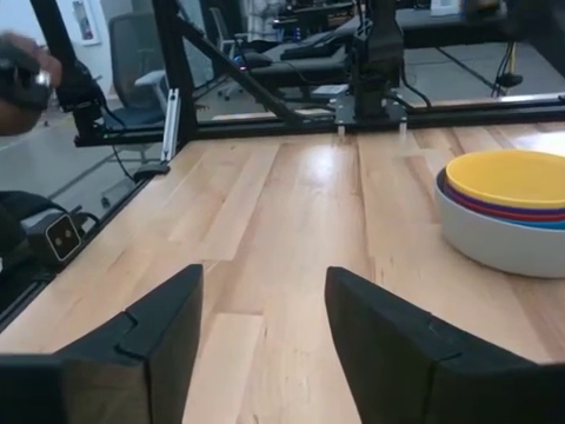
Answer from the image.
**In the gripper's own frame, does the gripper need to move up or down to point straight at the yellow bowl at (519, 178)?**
down

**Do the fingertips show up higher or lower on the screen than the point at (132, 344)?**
higher

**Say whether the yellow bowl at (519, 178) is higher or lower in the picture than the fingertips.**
higher

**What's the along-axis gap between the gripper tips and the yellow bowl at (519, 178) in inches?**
10.8 inches

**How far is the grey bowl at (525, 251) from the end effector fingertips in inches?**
11.9 inches

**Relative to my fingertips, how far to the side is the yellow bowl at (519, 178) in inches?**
10.7 inches right

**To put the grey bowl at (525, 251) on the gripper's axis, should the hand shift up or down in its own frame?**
down

